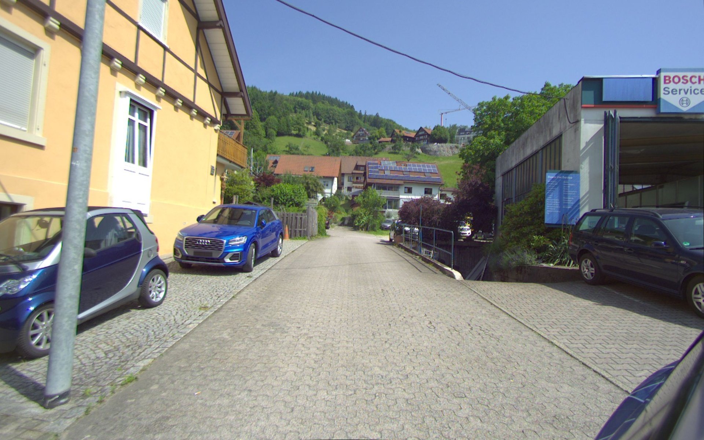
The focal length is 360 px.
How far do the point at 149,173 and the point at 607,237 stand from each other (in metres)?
10.4

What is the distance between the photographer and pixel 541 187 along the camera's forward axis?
36.7 ft

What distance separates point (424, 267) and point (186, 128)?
806 cm

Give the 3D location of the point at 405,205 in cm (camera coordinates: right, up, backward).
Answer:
(327, 54, -2044)

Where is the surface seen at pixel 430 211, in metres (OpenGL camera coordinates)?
(4.53, 0.22, -19.78)

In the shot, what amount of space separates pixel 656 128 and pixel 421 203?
10.5 meters

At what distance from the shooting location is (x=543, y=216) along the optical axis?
11.2m

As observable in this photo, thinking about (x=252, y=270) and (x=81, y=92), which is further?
(x=252, y=270)

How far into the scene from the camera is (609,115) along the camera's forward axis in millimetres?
9617

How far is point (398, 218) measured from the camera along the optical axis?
2068 cm

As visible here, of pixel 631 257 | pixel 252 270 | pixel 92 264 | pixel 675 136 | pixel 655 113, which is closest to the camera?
pixel 92 264

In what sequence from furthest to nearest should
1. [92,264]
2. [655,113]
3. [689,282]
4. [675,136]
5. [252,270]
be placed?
[675,136] > [655,113] > [252,270] > [689,282] > [92,264]

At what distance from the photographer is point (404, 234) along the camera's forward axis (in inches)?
822

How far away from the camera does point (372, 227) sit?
1618 inches

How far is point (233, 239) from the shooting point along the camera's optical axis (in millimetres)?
8167

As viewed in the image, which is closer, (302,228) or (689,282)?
(689,282)

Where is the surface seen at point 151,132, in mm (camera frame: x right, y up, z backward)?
(-4993, 2053, -9307)

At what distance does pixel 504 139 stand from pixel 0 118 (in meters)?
46.4

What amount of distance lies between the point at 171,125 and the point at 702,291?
38.6 feet

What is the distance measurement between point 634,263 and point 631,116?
19.6ft

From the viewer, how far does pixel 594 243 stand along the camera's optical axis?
7.35 meters

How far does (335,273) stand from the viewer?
349 inches

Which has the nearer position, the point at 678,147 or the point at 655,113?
the point at 655,113
